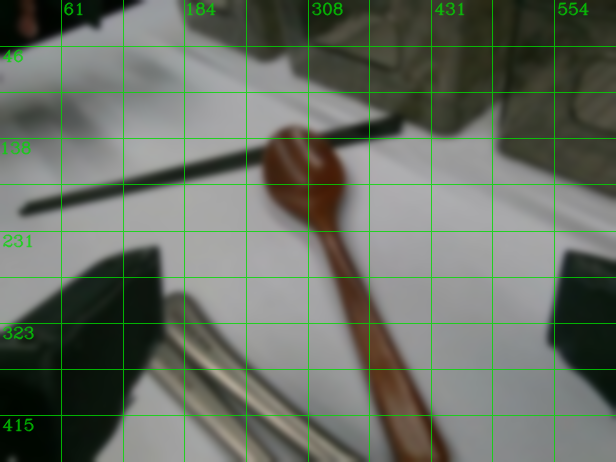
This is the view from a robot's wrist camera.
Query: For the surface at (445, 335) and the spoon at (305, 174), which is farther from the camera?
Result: The spoon at (305, 174).
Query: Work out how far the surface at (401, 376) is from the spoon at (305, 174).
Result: 106 millimetres.
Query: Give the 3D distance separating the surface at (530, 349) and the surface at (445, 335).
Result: 29 millimetres.
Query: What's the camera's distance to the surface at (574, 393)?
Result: 133 millimetres.
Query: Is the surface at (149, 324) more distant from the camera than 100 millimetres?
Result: No.
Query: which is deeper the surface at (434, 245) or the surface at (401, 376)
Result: The surface at (434, 245).
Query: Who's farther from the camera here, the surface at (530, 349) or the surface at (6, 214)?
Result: The surface at (6, 214).
